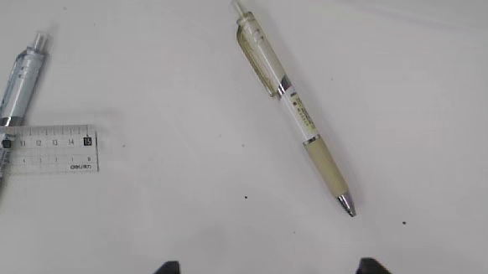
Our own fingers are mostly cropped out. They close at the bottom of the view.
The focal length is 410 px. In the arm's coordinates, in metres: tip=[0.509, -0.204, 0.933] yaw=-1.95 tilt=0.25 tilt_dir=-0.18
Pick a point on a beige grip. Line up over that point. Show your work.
Beige grip: pixel (317, 150)
Where the gripper would land: (273, 185)
Offset right in the image ≈ 0.027 m
Offset up in the image ≈ 0.022 m
Image right, in the arm's axes = (cos(yaw), sin(yaw)) = (cos(-1.95), sin(-1.95)) = (-0.370, -0.929)
Image up, in the arm's axes = (-sin(yaw), cos(yaw)) = (0.929, -0.370)
Move = offset right × image right + offset up × image up = 0.027 × (-0.370, -0.929) + 0.022 × (0.929, -0.370) = (0.010, -0.033) m
Goal = tip + move = (0.509, -0.204) + (0.010, -0.033) = (0.519, -0.237) m
Distance to move = √(0.010² + (-0.033)²) = 0.034 m
Already lined up (within 0.02 m)? 0.034 ≥ 0.02, so no
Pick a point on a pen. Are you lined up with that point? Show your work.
Pen: pixel (254, 43)
Where the gripper would land: (273, 185)
Offset right in the image ≈ -0.011 m
Offset up in the image ≈ 0.085 m
Image right, in the arm's axes = (cos(yaw), sin(yaw)) = (cos(-1.95), sin(-1.95)) = (-0.370, -0.929)
Image up, in the arm's axes = (-sin(yaw), cos(yaw)) = (0.929, -0.370)
Move = offset right × image right + offset up × image up = -0.011 × (-0.370, -0.929) + 0.085 × (0.929, -0.370) = (0.083, -0.021) m
Goal = tip + move = (0.509, -0.204) + (0.083, -0.021) = (0.592, -0.225) m
Distance to move = √(0.083² + (-0.021)²) = 0.086 m
Lined up (within 0.02 m)? 0.086 ≥ 0.02, so no
